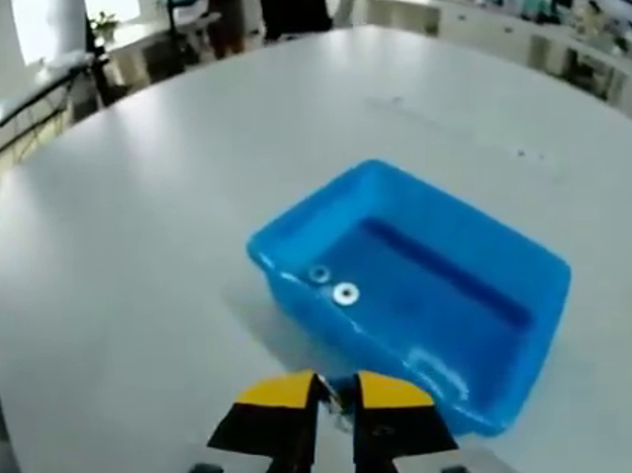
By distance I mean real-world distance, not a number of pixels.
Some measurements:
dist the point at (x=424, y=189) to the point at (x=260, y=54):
64.1 centimeters
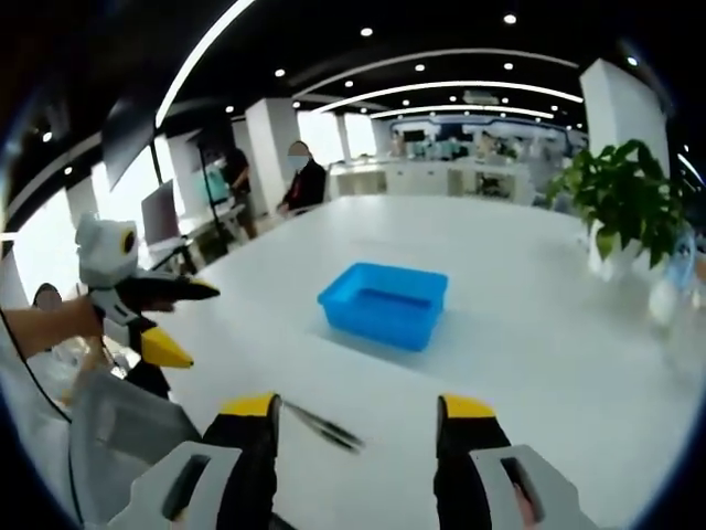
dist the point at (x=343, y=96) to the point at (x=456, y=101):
256.9 centimeters
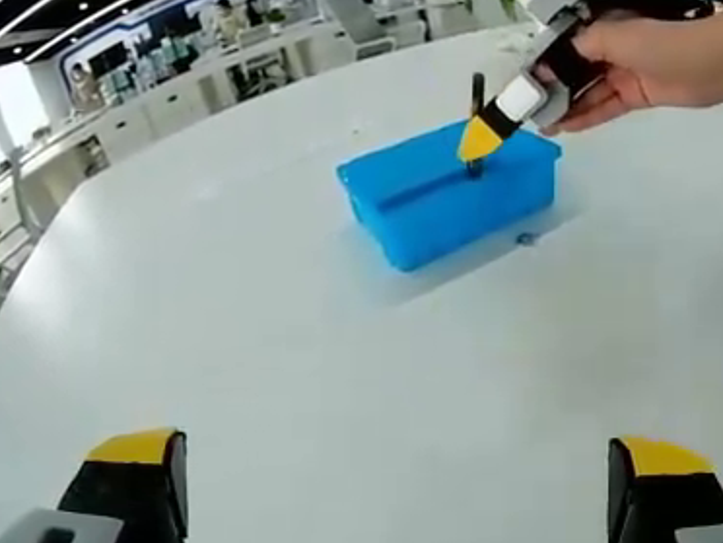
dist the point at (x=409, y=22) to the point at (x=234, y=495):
327.3 centimeters
